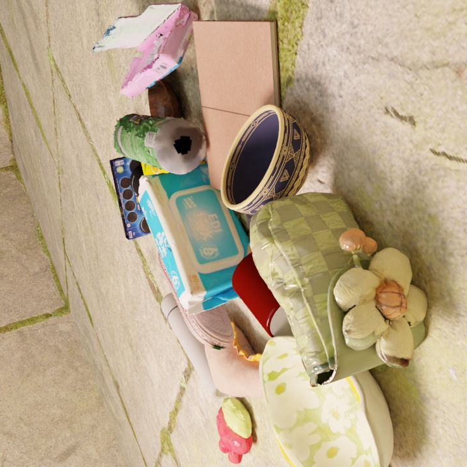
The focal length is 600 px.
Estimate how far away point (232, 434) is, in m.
0.98
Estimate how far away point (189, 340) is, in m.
1.03
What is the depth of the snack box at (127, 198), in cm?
108.3
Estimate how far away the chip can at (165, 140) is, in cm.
84.2
